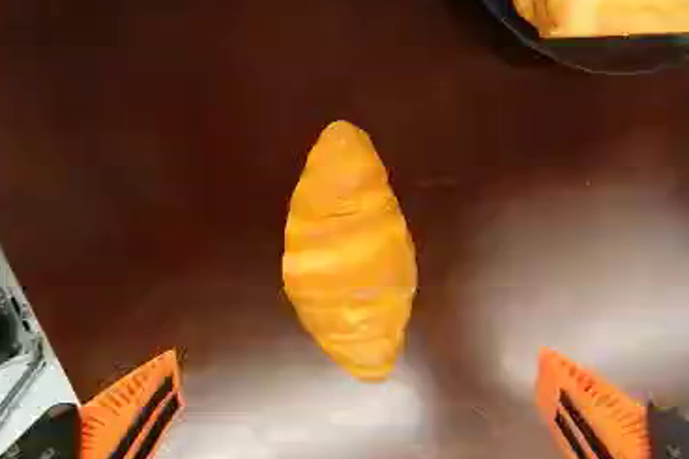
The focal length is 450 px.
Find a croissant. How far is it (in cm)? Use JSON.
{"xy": [347, 244], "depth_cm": 20.9}
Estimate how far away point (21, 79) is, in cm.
19.4
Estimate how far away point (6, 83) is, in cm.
19.3
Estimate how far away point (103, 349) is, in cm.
23.5
